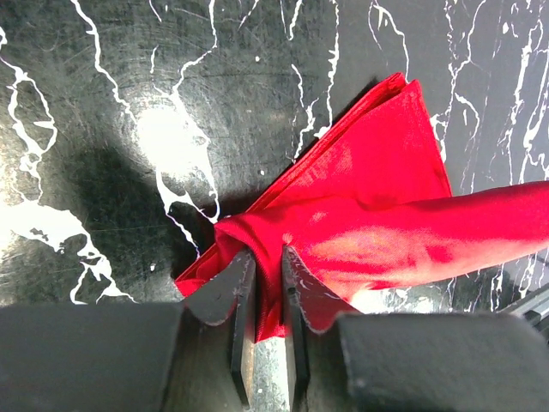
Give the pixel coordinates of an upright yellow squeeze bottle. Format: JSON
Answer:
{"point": null}
How far is the surface at 470,284 from me, looking through this camera (millimetres)? Format: JSON
Answer:
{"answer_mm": 294}
How far would I have to move to get from the surface at 294,13 to the napkin at 377,197 in a straight line (millimetres)? Format: JSON
Answer:
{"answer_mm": 106}
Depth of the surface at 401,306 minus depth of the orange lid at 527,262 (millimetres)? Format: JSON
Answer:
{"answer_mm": null}
Tell me the distance between the camera and the surface at 142,270. (Unit: millimetres) Format: JSON
Answer:
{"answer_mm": 142}
